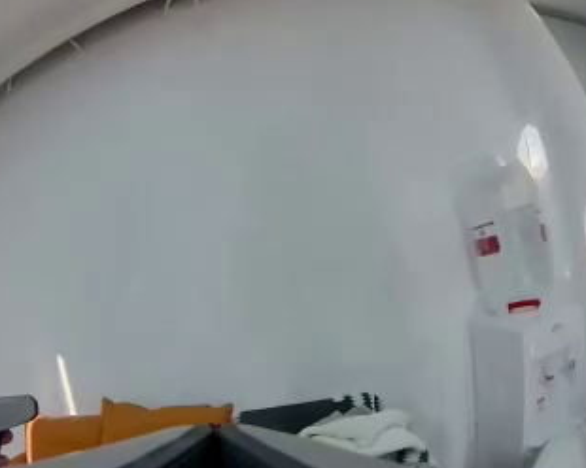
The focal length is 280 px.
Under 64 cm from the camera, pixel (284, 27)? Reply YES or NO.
NO
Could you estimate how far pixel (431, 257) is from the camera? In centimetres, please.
106.4 cm
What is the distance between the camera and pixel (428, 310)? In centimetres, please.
102.6 cm
